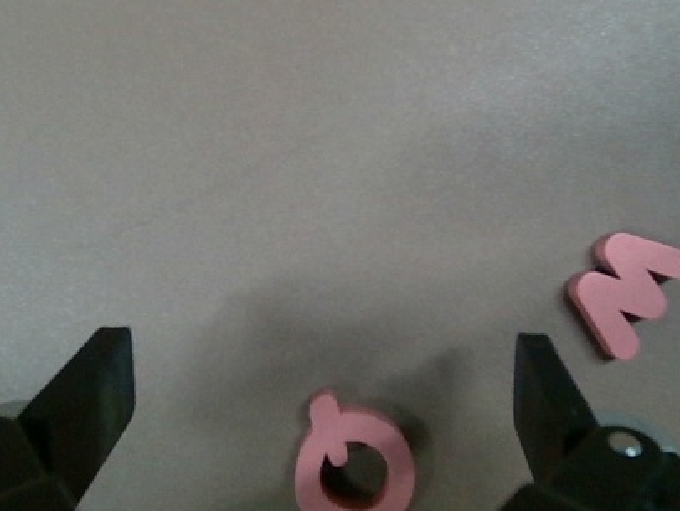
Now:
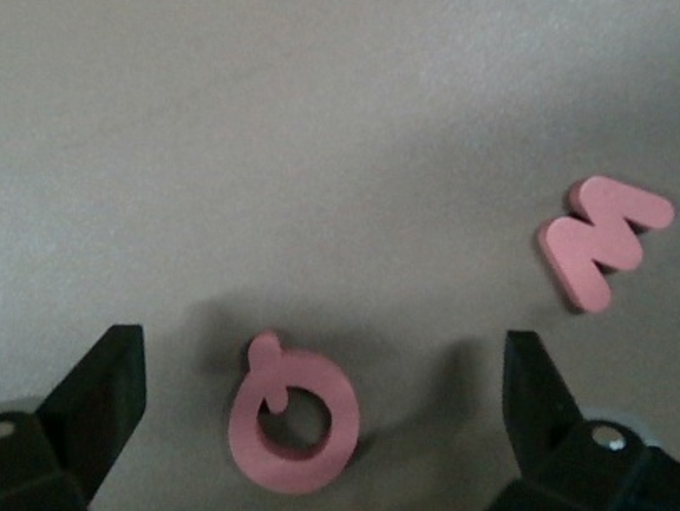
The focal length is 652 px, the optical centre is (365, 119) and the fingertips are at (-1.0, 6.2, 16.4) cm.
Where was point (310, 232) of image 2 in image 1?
[358, 295]
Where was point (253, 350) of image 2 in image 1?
[314, 409]
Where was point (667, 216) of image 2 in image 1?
out of view
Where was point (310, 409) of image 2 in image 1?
[369, 463]
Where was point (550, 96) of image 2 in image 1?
[572, 157]
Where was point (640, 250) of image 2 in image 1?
[664, 300]
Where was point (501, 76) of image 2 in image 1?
[526, 141]
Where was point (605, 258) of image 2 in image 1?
[631, 308]
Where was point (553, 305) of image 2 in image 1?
[586, 354]
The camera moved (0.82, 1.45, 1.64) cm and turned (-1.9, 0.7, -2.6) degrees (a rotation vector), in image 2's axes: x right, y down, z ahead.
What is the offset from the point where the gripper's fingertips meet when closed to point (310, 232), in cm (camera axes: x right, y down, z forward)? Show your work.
Match in image 1: (358, 295)
Lens distortion: small
Corrected for the turn = (358, 295) rotated by (1.9, -0.7, 2.6) degrees = (343, 271)
Parallax in y = 271 - 232 = 39 px
Pixels from centre = 271 - 119 = 152 px
Depth = (focal length * move down - pixels from centre * move ahead) / parallax = (652 * 1.45 - 152 * 1.64) / 39 = (945.4 - 249.28) / 39 = 696.12 / 39 = 17.8 cm
Right of the camera = (x - centre x) * depth / focal length = (310 - 365) * 17.8 / 652 = -1.5 cm
Down from the camera = (y - centre y) * depth / focal length = (232 - 119) * 17.8 / 652 = 3.1 cm
From the fingertips = (right, down, depth) - fingertips = (-1.5, 3.1, 17.8) - (-1.0, 6.2, 16.4) = (-0.5, -3.1, 1.4) cm
Would closing now pinch that exact spot? no
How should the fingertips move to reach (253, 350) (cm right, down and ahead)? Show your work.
Match in image 1: (314, 409)
Lens distortion: small
Corrected for the turn = (314, 409) rotated by (1.9, -0.7, 2.6) degrees = (294, 381)
Parallax in x = 294 - 253 = 41 px
Pixels from centre = 294 - 365 = -71 px
Depth = (focal length * move right - pixels from centre * move ahead) / parallax = (652 * 0.82 - (-71) * 1.64) / 41 = (534.64 - (-116.44)) / 41 = 651.08 / 41 = 15.9 cm
Right of the camera = (x - centre x) * depth / focal length = (253 - 365) * 15.9 / 652 = -2.7 cm
Down from the camera = (y - centre y) * depth / focal length = (350 - 119) * 15.9 / 652 = 5.6 cm
From the fingertips = (right, down, depth) - fingertips = (-2.7, 5.6, 15.9) - (-1.0, 6.2, 16.4) = (-1.7, -0.6, -0.5) cm
Would closing now pinch that exact spot? yes
